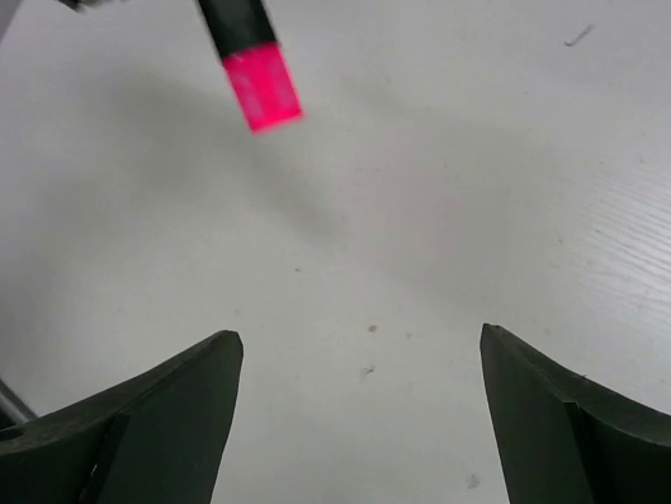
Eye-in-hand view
Is the pink-ended marker near (232, 9) less than 7 centimeters from where the fingers end? (Y/N) N
